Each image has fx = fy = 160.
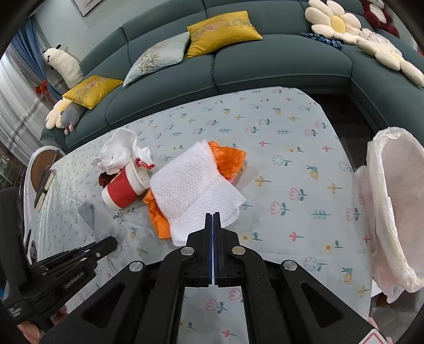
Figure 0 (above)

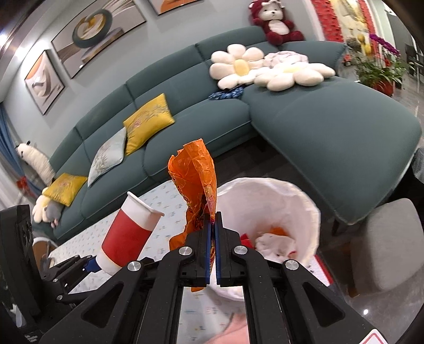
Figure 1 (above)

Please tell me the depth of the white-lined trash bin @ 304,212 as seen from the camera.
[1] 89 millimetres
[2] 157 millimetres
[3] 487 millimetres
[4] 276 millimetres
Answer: [4]
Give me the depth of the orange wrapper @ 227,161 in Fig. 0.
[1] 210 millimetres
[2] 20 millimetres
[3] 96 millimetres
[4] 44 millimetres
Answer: [1]
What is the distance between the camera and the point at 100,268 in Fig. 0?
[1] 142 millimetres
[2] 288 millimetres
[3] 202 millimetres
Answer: [3]
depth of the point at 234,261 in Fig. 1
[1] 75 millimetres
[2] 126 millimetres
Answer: [1]
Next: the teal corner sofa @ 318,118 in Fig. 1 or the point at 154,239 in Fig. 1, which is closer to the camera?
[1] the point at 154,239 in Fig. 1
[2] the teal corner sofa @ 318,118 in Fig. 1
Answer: [1]
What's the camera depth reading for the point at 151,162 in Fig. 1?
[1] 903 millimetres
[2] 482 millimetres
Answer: [1]
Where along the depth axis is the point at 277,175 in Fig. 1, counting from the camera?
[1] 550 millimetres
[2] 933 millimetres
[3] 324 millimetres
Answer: [2]
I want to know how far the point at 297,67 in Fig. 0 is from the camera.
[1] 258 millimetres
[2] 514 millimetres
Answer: [2]
